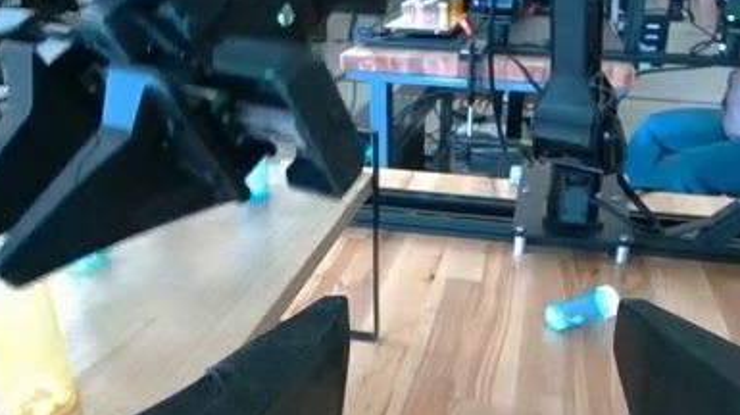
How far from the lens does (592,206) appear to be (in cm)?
63.3

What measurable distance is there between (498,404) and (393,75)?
1352mm

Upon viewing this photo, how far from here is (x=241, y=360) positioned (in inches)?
3.15

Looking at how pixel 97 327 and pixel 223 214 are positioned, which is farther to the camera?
pixel 223 214

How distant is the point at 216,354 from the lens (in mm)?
268

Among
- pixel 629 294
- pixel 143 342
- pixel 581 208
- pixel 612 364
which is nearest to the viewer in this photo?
pixel 143 342

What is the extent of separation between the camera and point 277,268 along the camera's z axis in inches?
13.13

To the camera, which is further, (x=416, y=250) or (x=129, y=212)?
(x=416, y=250)

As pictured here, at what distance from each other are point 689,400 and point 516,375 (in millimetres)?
405

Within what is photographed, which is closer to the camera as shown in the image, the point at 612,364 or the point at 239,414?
the point at 239,414

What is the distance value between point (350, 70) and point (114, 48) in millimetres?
1534

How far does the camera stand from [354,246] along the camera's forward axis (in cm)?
66.7

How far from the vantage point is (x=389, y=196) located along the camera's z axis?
74.0cm

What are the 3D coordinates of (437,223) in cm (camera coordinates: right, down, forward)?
(7.6, 1.8, 68.5)

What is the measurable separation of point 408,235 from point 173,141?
19.14 inches

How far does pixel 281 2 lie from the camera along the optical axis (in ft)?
0.743

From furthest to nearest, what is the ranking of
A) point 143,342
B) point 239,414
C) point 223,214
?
1. point 223,214
2. point 143,342
3. point 239,414

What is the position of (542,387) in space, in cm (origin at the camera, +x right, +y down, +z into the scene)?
(12.9, 13.4, 45.0)

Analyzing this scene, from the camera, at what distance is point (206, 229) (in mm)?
378

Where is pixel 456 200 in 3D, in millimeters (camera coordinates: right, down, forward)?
(102, -8, 722)

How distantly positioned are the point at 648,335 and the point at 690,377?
12 mm

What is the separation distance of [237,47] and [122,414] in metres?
0.140

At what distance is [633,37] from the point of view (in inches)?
72.24
